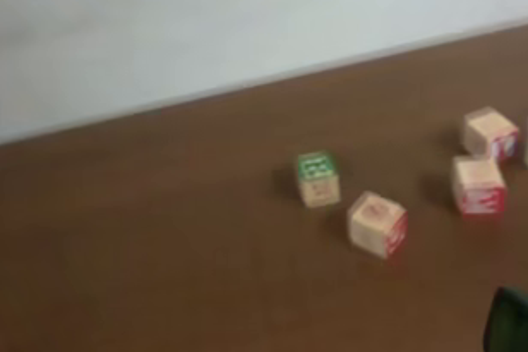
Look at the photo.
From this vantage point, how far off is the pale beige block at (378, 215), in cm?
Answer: 41.4 centimeters.
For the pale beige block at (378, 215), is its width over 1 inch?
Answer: yep
